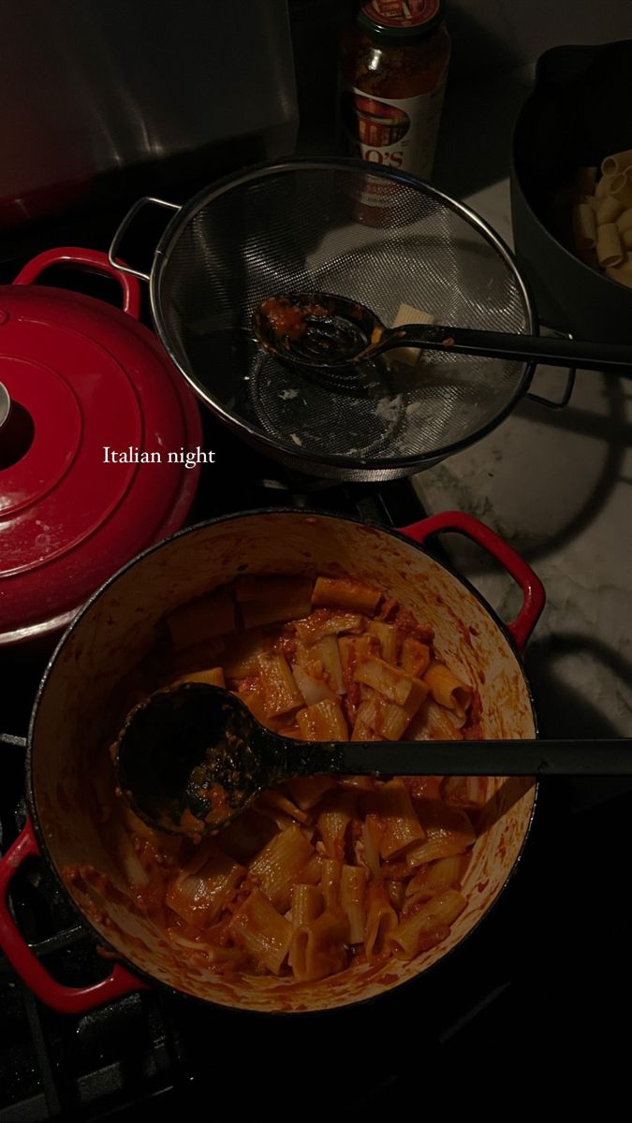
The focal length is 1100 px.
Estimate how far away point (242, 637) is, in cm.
63.8
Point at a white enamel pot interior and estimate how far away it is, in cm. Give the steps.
Location: (132, 633)
Endpoints: (37, 830), (536, 583)
Span in pixels = √((536 - 37)² + (830 - 583)²) = 557 px
Physical span ≈ 28.7 cm
Depth = focal length · physical span / span in pixels = 1100 · 28.7 / 557 = 56.7 cm
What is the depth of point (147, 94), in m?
0.651
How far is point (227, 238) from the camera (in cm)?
73.3
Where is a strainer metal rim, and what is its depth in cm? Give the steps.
Location: (389, 176)
Endpoints: (169, 224), (518, 402)
Span in pixels = √((518 - 169)² + (402 - 224)²) = 392 px
Physical span ≈ 24.5 cm
Depth = focal length · physical span / span in pixels = 1100 · 24.5 / 392 = 68.8 cm
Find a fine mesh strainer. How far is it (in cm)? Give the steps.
Location: (350, 264)
Endpoints: (121, 226), (525, 388)
Span in pixels = √((525 - 121)² + (388 - 226)²) = 435 px
Physical span ≈ 28.7 cm
Depth = focal length · physical span / span in pixels = 1100 · 28.7 / 435 = 72.6 cm
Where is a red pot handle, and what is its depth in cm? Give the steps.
Location: (499, 556)
Endpoints: (431, 515), (540, 612)
Span in pixels = √((540 - 431)² + (612 - 515)²) = 146 px
Physical span ≈ 7.6 cm
Depth = focal length · physical span / span in pixels = 1100 · 7.6 / 146 = 57.3 cm
